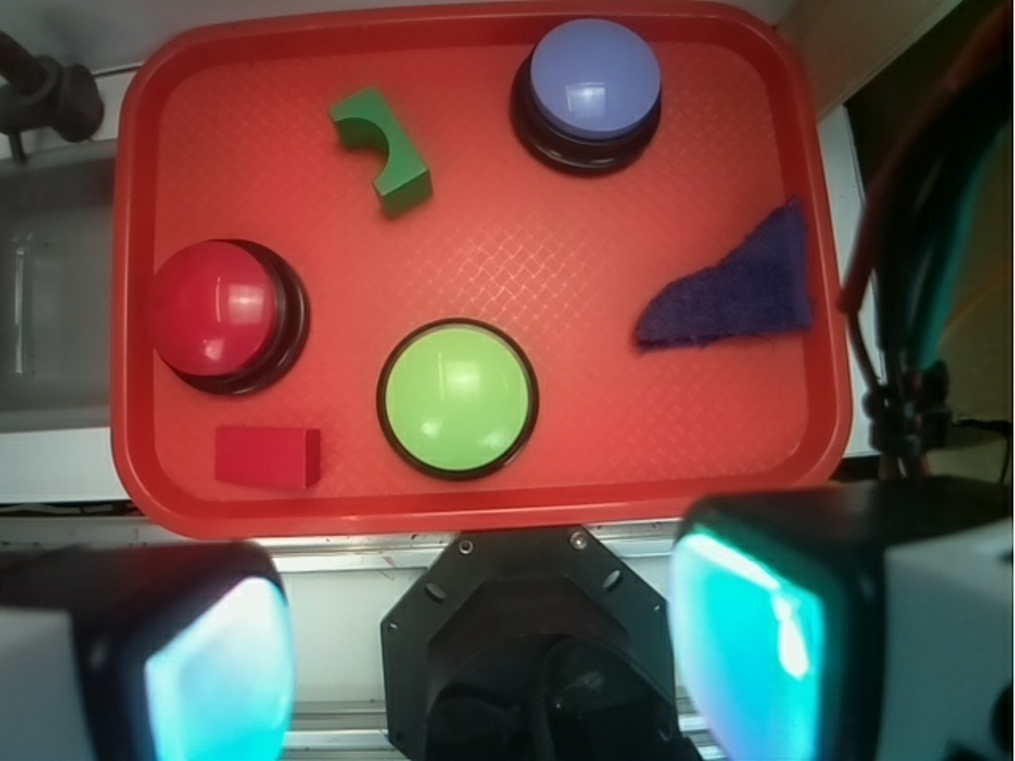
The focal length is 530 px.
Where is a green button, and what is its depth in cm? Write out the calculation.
Position in the image: (457, 395)
Edges: (401, 455), (513, 343)
Size in the image = √((513 - 401)² + (455 - 343)²) = 158 px
Physical size ≈ 8.1 cm
Distance = focal length · physical size / size in the image = 530 · 8.1 / 158 = 27.2 cm
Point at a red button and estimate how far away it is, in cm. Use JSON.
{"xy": [221, 311], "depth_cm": 26.4}
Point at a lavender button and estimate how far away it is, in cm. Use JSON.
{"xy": [592, 89], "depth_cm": 27.2}
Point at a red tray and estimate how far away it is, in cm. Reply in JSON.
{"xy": [143, 476], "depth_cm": 28.6}
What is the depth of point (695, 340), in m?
0.29
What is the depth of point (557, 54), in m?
0.27
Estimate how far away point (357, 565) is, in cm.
29.2
